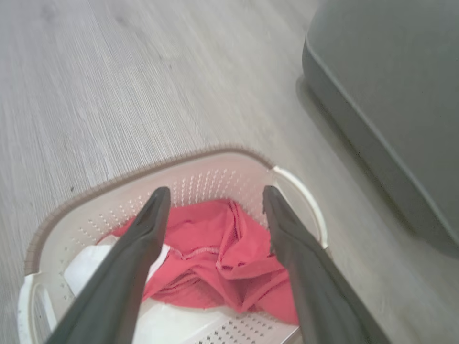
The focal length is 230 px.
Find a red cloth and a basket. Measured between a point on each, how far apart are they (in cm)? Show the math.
Red cloth: at (219, 270), depth ≈ 31.0 cm
Basket: at (224, 172), depth ≈ 35.4 cm
Offset in the image plane ≈ 13.0 cm
Depth offset = 35.4 - 31.0 = 4.4 cm
Straight-line distance = sqrt(offset in the image plane^2 + depth offset^2) = sqrt(13.0^2 + 4.4^2) = 13.7 cm
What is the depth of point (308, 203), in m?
0.28
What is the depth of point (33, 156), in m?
0.41
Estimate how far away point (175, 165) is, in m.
0.29
